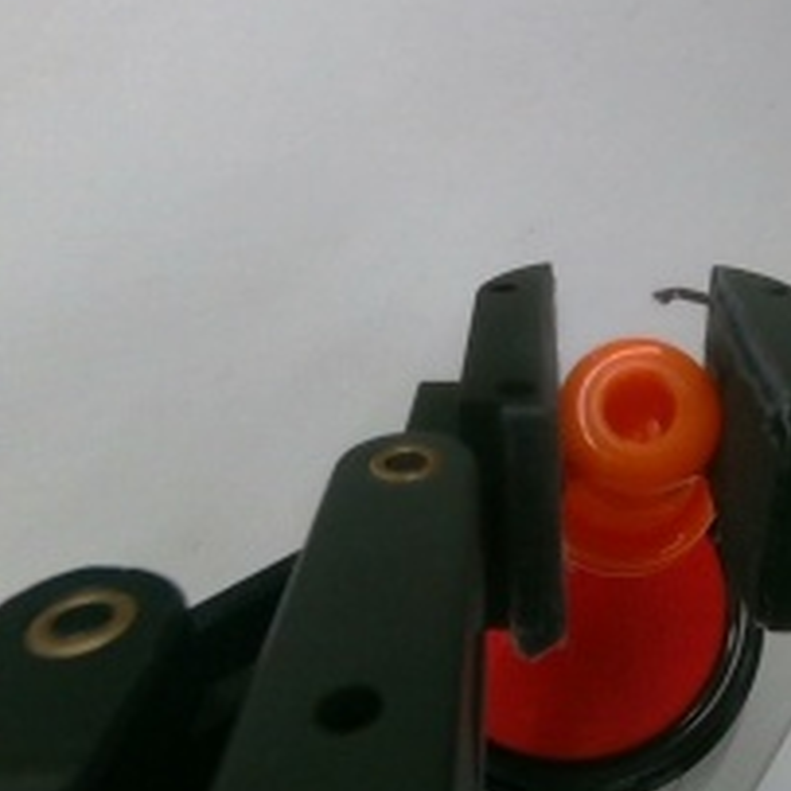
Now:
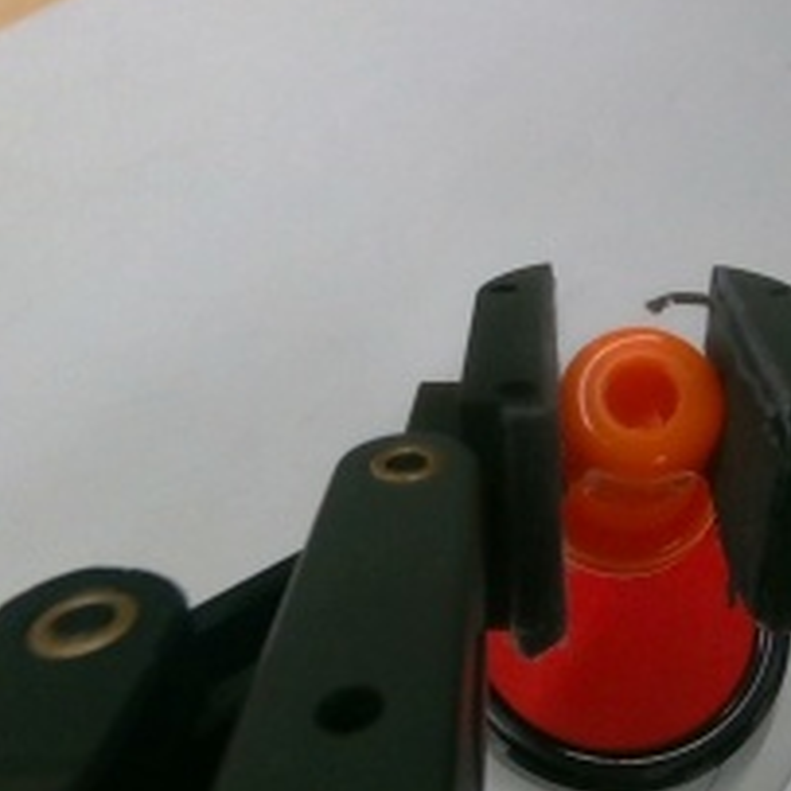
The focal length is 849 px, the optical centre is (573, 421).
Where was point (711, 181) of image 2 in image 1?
[675, 109]
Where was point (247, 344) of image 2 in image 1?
[149, 296]
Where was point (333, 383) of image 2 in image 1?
[250, 341]
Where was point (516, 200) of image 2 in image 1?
[458, 129]
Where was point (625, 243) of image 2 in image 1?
[580, 179]
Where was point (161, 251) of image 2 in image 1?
[46, 186]
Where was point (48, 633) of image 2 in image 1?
on the gripper
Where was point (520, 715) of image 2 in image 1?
hidden
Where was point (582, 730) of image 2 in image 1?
[536, 740]
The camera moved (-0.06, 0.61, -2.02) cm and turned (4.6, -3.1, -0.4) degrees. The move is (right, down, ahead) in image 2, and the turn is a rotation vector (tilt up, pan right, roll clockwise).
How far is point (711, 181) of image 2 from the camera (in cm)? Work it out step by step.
In image 1: (675, 109)
Lens distortion: small
Without the rotation = (675, 109) rotated by (-4.6, 3.1, 0.4) degrees = (721, 183)
Parallax in x = 721 − 711 = 10 px
Pixels from centre = 721 − 573 = 148 px
Depth = (focal length × move right − pixels from centre × move ahead) / parallax = (849 × (-0.06) − 148 × (-2.02)) / 10 = (-50.94 − (-298.96)) / 10 = 248.02 / 10 = 24.8 cm
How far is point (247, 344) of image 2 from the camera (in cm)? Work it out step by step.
In image 1: (149, 296)
Lens distortion: small
Without the rotation = (149, 296) rotated by (-4.6, 3.1, 0.4) degrees = (209, 365)
Parallax in x = 209 − 247 = -38 px
Pixels from centre = 209 − 573 = -364 px
Depth = (focal length × move right − pixels from centre × move ahead) / parallax = (849 × (-0.06) − (-364) × (-2.02)) / (-38) = (-50.94 − 735.28) / (-38) = -786.22 / (-38) = 20.7 cm
